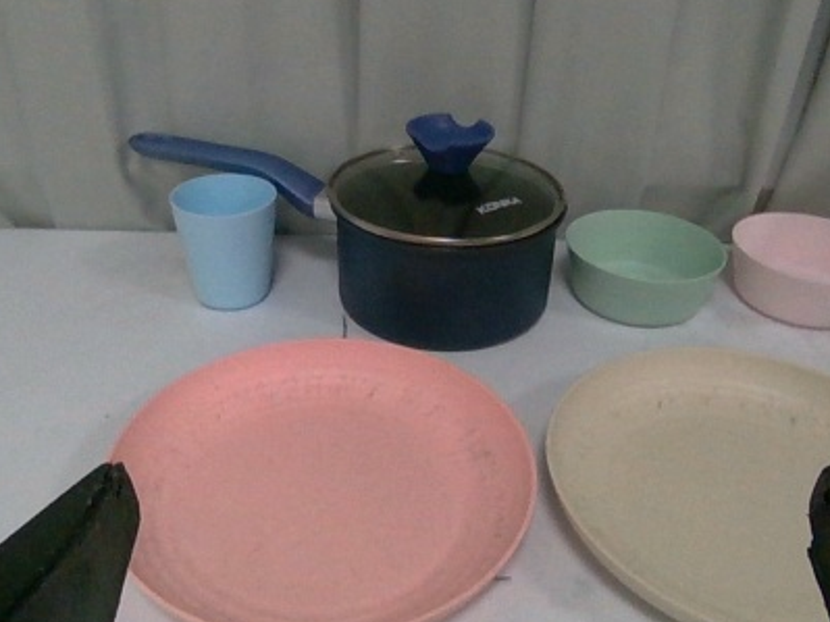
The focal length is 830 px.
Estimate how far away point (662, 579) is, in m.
0.403
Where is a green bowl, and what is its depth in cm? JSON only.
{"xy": [641, 283], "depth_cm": 58.8}
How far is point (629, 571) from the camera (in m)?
0.387
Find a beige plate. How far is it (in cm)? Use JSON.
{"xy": [687, 452], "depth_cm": 48.6}
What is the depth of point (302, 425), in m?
0.505
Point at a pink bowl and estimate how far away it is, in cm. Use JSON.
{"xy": [818, 254], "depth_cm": 67.1}
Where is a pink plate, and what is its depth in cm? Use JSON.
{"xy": [335, 491], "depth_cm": 45.7}
